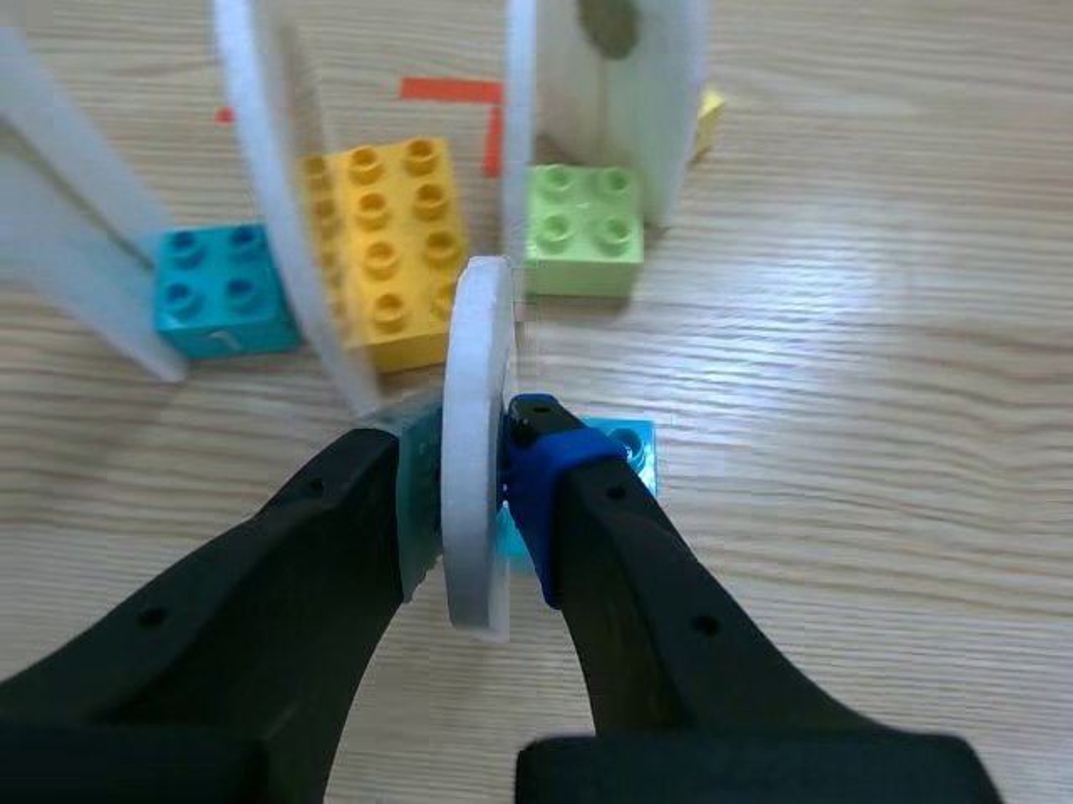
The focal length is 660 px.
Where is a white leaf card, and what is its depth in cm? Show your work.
Position in the image: (482, 345)
Endpoints: (473, 635), (480, 256)
Span in the image = √((480 - 473)² + (635 - 256)²) = 379 px
Real span ≈ 6.0 cm
Distance = focal length × real span / span in the image = 660 × 6.0 / 379 = 10.4 cm
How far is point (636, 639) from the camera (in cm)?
6.7
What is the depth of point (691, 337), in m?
0.194
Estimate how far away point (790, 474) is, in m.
0.181
